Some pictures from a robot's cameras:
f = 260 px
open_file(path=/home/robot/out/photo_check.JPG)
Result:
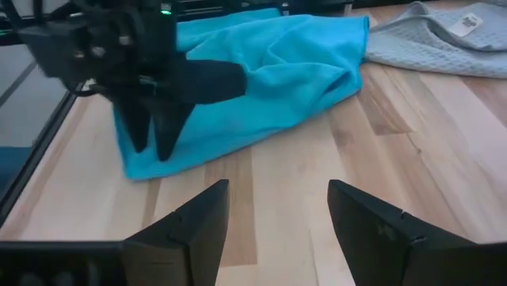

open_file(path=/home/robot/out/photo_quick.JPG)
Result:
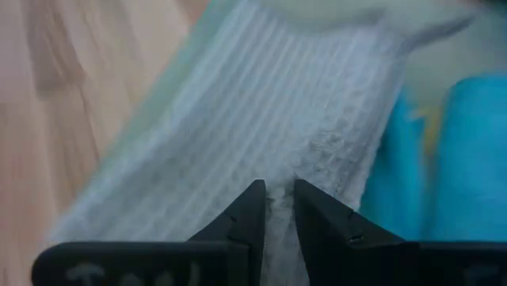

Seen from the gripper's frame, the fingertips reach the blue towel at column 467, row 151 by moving 9.0 centimetres to the right, 1.0 centimetres up and 1.6 centimetres forward.
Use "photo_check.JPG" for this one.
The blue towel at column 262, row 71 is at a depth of 27.9 centimetres.
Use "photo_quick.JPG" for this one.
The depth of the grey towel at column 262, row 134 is 17.1 centimetres.
